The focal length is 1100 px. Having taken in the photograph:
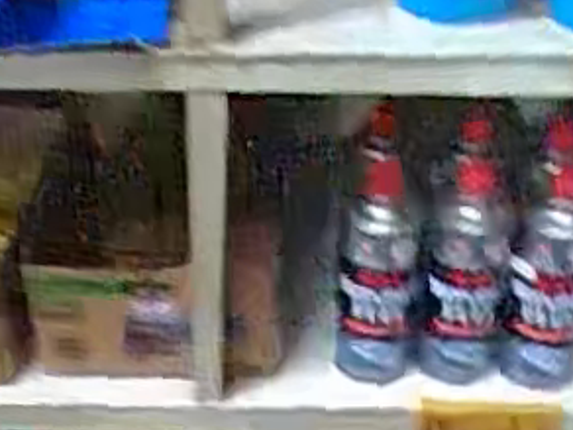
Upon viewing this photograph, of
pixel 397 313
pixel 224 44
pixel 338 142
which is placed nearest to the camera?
pixel 224 44

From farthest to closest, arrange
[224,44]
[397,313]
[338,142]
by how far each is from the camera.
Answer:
[397,313], [338,142], [224,44]

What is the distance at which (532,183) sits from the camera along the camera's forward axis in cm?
87.0

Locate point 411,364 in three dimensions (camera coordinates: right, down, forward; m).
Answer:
(0.100, 0.120, 0.879)

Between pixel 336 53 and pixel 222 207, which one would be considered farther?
pixel 222 207

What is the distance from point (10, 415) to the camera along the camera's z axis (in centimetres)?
90.7

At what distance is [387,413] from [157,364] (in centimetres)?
19.1

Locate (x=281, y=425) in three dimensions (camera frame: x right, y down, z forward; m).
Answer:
(-0.004, 0.172, 0.893)

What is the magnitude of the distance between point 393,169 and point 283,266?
4.98 inches

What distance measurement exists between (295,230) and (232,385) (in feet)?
0.51

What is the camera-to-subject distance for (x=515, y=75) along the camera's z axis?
0.67 m

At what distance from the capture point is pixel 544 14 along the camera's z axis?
0.70 meters

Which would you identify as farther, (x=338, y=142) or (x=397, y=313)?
(x=397, y=313)

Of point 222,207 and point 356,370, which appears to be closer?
point 222,207

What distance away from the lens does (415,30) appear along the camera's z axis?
0.70 metres

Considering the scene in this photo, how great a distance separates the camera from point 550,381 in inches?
34.58

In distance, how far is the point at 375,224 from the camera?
0.82 meters

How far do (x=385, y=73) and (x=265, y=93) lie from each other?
0.08m

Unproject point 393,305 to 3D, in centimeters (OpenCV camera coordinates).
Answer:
(8.4, 7.1, 85.6)

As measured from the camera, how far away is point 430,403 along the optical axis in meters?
0.89

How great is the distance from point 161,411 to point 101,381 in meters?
0.06

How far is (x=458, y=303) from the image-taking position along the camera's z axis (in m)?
0.86

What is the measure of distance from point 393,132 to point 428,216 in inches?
3.30
